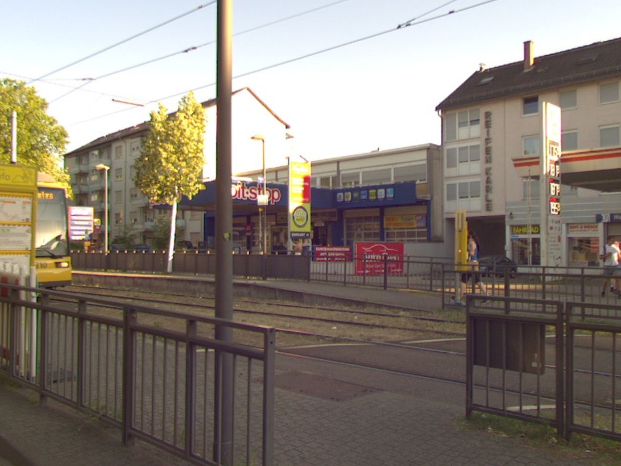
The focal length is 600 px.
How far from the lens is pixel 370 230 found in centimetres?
5268

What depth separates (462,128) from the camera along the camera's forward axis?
1692 inches

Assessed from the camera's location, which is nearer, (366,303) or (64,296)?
(64,296)

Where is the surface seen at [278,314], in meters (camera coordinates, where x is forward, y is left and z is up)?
(12.77, 0.68, -1.69)

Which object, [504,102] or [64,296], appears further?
[504,102]

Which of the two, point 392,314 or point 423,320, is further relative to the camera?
point 392,314

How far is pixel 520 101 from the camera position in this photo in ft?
131

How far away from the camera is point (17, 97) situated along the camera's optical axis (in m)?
56.1

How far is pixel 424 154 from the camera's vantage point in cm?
4374

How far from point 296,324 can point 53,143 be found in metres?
54.1

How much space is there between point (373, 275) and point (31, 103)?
2025 inches

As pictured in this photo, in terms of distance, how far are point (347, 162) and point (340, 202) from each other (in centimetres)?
381

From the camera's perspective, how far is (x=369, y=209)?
1876 inches

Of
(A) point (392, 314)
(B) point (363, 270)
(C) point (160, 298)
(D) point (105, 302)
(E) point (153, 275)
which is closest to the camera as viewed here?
(A) point (392, 314)

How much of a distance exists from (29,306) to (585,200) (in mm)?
37135

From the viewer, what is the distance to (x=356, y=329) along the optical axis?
10.3m

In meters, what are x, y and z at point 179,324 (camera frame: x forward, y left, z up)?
(11.04, 2.41, -1.65)

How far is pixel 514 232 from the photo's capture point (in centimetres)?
4040

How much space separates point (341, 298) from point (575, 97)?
97.6ft

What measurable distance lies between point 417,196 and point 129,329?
119ft

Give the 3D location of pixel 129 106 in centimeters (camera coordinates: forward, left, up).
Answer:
(2753, 835, 565)

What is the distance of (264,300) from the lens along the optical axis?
15.6 meters

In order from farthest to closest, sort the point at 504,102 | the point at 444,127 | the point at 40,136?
1. the point at 40,136
2. the point at 444,127
3. the point at 504,102
